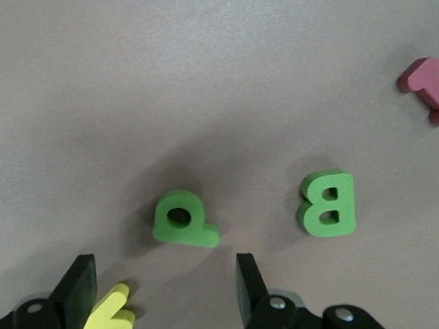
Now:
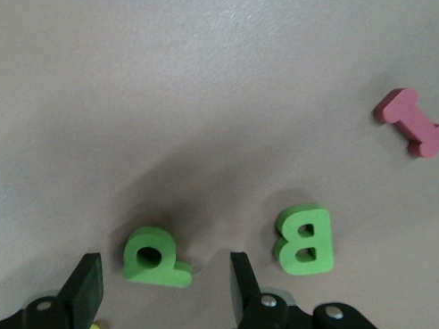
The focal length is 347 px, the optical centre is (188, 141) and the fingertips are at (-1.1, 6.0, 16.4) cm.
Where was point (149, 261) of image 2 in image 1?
[179, 222]
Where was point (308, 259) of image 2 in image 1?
[331, 221]
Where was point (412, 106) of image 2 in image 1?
[436, 75]
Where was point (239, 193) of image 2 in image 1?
[263, 163]
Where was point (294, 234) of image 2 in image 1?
[319, 197]
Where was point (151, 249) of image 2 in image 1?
[181, 210]
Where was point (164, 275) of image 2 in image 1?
[193, 236]
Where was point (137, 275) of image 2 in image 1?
[167, 235]
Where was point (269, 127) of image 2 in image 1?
[289, 102]
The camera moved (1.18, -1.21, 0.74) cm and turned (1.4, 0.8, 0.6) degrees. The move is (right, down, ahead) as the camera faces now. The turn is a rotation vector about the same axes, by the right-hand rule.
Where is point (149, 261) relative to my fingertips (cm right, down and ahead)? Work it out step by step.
In image 1: (179, 222)
Lens distortion: small
With the camera's turn undone = (179, 222) rotated by (-1.4, -0.8, -0.6) degrees = (175, 231)
Parallax in y = 231 − 261 = -30 px
Pixels from centre = 231 − 141 = 90 px
Depth = (focal length × move down − pixels from centre × move ahead) ÷ parallax = (347 × (-1.21) − 90 × 0.74) ÷ (-30) = (-419.87 − 66.6) ÷ (-30) = -486.47 ÷ (-30) = 16.2 cm
Right of the camera = (x − centre x) × depth ÷ focal length = (149 − 188) × 16.2 ÷ 347 = -1.8 cm
Down from the camera = (y − centre y) × depth ÷ focal length = (261 − 141) × 16.2 ÷ 347 = 5.6 cm
From the fingertips = (right, down, depth) − fingertips = (-1.8, 5.6, 16.2) − (-1.1, 6.0, 16.4) = (-0.7, -0.4, -0.2) cm
Between the fingers? yes
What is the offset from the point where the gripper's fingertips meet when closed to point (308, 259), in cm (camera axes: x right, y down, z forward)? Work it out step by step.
In image 1: (331, 221)
Lens distortion: small
With the camera's turn undone = (331, 221) rotated by (-1.4, -0.8, -0.6) degrees = (327, 228)
Parallax in y = 228 − 259 = -31 px
Pixels from centre = 228 − 141 = 87 px
Depth = (focal length × move down − pixels from centre × move ahead) ÷ parallax = (347 × (-1.21) − 87 × 0.74) ÷ (-31) = (-419.87 − 64.38) ÷ (-31) = -484.25 ÷ (-31) = 15.6 cm
Right of the camera = (x − centre x) × depth ÷ focal length = (308 − 188) × 15.6 ÷ 347 = 5.4 cm
Down from the camera = (y − centre y) × depth ÷ focal length = (259 − 141) × 15.6 ÷ 347 = 5.3 cm
From the fingertips = (right, down, depth) − fingertips = (5.4, 5.3, 15.6) − (-1.1, 6.0, 16.4) = (6.5, -0.7, -0.8) cm
Between the fingers? no
